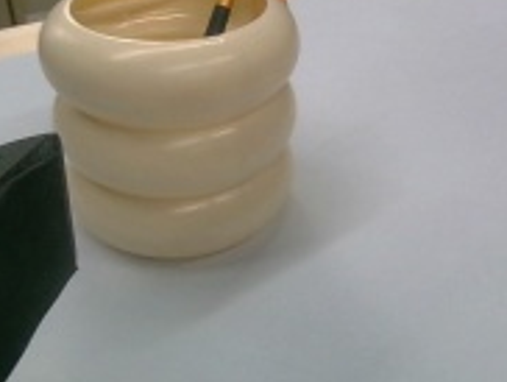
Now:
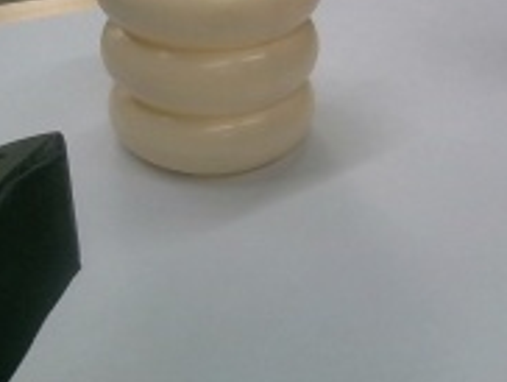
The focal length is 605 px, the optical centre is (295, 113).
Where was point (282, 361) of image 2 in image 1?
out of view
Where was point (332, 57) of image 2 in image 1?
[312, 99]
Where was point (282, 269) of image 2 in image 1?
[262, 376]
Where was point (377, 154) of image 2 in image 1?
[362, 221]
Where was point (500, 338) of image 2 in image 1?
out of view
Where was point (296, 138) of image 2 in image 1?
[274, 208]
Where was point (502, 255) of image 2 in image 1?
[502, 346]
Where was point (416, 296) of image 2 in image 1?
out of view
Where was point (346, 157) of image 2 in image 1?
[329, 226]
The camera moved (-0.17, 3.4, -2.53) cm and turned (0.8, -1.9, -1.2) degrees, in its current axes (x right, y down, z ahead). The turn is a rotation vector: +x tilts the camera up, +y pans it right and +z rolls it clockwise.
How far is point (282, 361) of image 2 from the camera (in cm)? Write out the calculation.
In image 1: out of view, so can't triangulate
Estimated depth ≈ 20.0 cm
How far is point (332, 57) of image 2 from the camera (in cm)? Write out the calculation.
In image 1: (312, 99)
Lens distortion: small
Corrected for the turn = (312, 99) rotated by (-0.8, 1.9, 1.2) degrees = (332, 108)
Disparity in y = 108 − 57 = 51 px
Pixels from centre = 108 − 113 = -5 px
Depth = (focal length × move down − pixels from centre × move ahead) ÷ disparity = (605 × 3.4 − (-5) × (-2.53)) ÷ 51 = (2057 − 12.65) ÷ 51 = 2044.35 ÷ 51 = 40.1 cm
